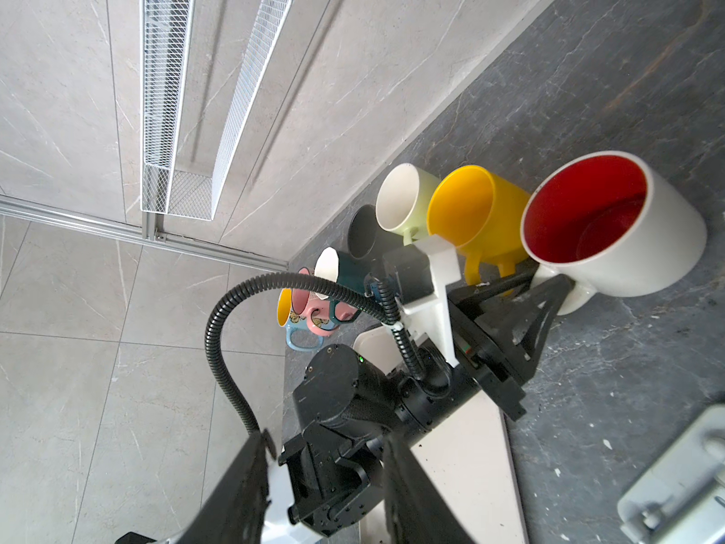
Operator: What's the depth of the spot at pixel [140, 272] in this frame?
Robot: About 790 mm from the camera.
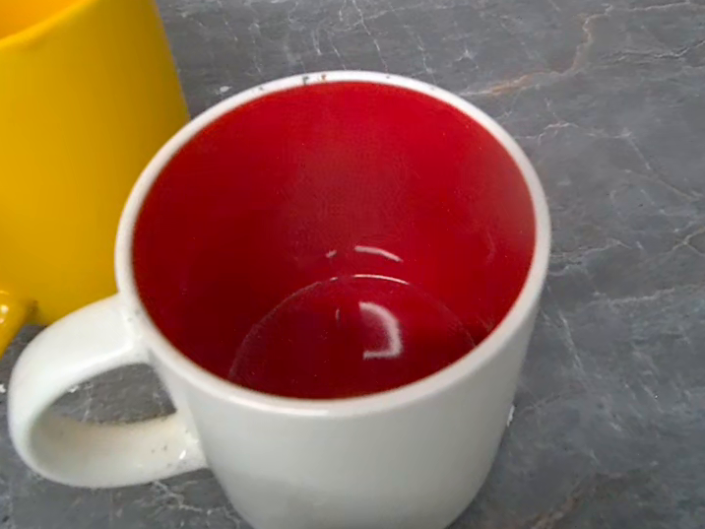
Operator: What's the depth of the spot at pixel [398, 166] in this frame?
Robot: About 172 mm from the camera.
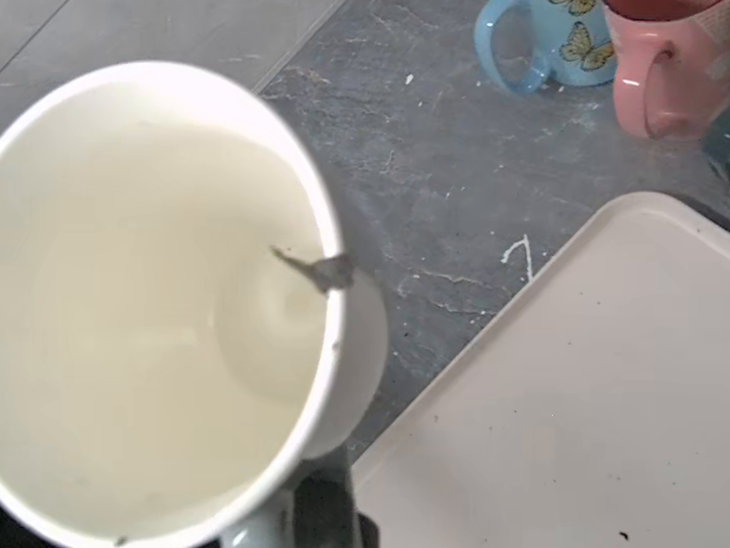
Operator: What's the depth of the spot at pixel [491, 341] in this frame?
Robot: About 483 mm from the camera.
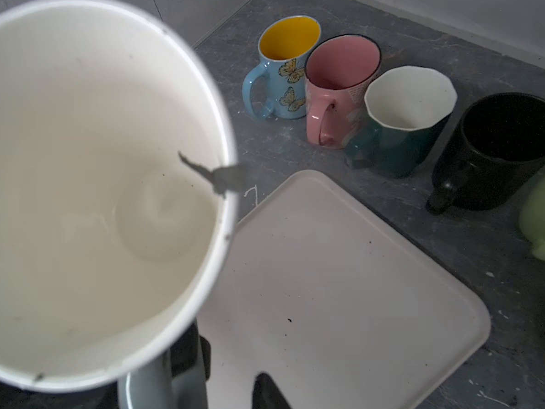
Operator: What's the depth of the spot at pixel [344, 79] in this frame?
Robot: About 473 mm from the camera.
